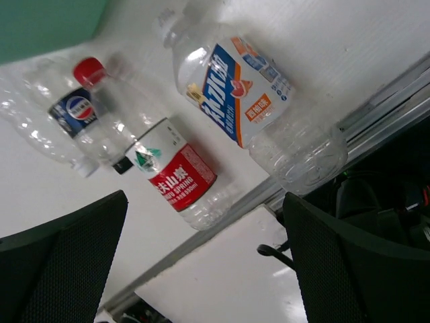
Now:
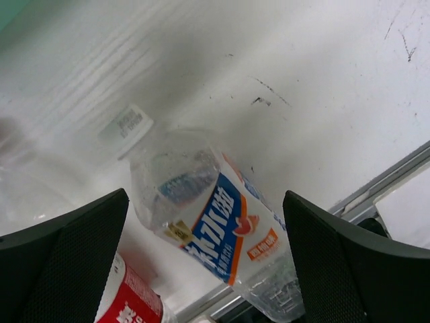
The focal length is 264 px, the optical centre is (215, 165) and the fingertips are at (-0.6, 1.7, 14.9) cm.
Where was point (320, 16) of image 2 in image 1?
out of view
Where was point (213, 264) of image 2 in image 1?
[222, 123]
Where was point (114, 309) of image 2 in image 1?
[171, 167]
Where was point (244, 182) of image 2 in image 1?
[246, 56]
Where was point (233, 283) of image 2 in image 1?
[241, 142]
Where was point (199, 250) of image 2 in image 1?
[210, 109]
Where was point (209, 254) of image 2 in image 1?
[217, 113]
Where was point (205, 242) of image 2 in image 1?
[213, 102]
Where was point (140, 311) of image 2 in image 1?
[192, 174]
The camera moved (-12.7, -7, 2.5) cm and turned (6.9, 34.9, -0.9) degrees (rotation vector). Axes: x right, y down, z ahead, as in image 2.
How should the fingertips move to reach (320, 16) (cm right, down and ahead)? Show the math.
Match in image 1: out of view, so can't triangulate
Depth ~ 17.9 cm
Right of the camera ~ 7.3 cm
Down from the camera ~ -10.2 cm
Offset = (right, down, depth) - fingertips = (7.3, -10.2, 17.9) - (-0.6, 1.7, 14.9) = (7.9, -11.9, 3.0) cm
Between the fingers? no
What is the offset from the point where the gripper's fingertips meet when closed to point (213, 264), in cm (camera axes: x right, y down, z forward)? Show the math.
Match in image 1: (222, 123)
Lens distortion: small
Without the rotation = (222, 123) rotated by (-6.9, -34.9, 0.9) degrees = (43, 150)
Parallax in x = 43 - 213 = -170 px
Pixels from centre = 43 - 215 = -172 px
Depth = (focal length * move right - pixels from centre * move ahead) / parallax = (264 * (-12.7) - (-172) * 2.5) / (-170) = (-3352.8 - (-430)) / (-170) = -2922.8 / (-170) = 17.2 cm
Right of the camera = (x - centre x) * depth / focal length = (213 - 215) * 17.2 / 264 = -0.1 cm
Down from the camera = (y - centre y) * depth / focal length = (264 - 165) * 17.2 / 264 = 6.5 cm
Offset = (right, down, depth) - fingertips = (-0.1, 6.5, 17.2) - (-0.6, 1.7, 14.9) = (0.5, 4.8, 2.3) cm
Between the fingers? no
